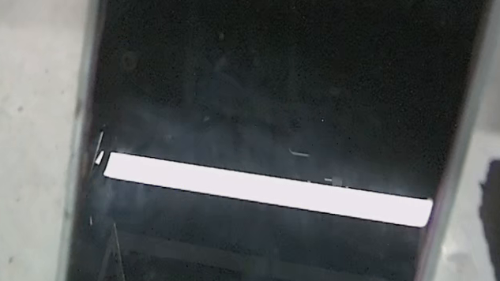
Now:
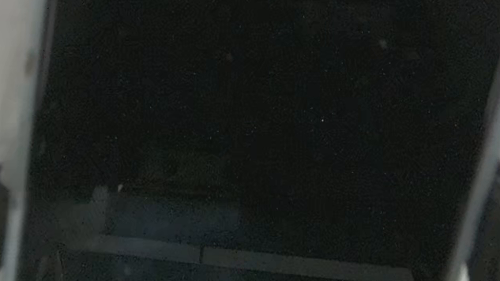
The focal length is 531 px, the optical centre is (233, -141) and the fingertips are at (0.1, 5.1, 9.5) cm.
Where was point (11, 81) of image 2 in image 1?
[63, 135]
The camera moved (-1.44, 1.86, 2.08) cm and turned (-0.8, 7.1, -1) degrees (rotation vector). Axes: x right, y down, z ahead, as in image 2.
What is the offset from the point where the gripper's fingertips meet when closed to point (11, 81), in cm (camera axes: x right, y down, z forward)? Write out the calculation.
In image 1: (63, 135)
Lens distortion: small, but non-square pixels can throw off triangulation
Depth by eye: about 9.0 cm
Right of the camera: about -3.8 cm
Down from the camera: about 3.5 cm
From the fingertips = (right, down, depth) - fingertips = (-3.8, 3.5, 9.0) - (0.1, 5.1, 9.5) = (-3.9, -1.6, -0.5) cm
Between the fingers? maybe
